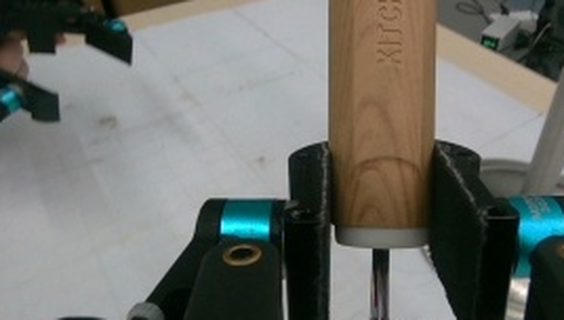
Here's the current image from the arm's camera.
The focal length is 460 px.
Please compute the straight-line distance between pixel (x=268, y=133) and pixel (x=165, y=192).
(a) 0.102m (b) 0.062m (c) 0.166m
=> (a) 0.102m
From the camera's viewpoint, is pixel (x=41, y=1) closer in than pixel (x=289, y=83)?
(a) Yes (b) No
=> (a) Yes
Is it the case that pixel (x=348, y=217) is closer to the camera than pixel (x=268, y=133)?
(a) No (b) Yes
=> (b) Yes
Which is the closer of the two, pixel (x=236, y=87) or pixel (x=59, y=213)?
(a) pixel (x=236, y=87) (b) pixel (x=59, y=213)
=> (b) pixel (x=59, y=213)
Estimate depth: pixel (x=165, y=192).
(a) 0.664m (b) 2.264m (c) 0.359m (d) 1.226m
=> (c) 0.359m
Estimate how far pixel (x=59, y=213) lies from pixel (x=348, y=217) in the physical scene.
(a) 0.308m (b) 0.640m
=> (a) 0.308m
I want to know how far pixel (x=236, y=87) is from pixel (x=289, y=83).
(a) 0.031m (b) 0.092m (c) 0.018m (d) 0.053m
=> (d) 0.053m
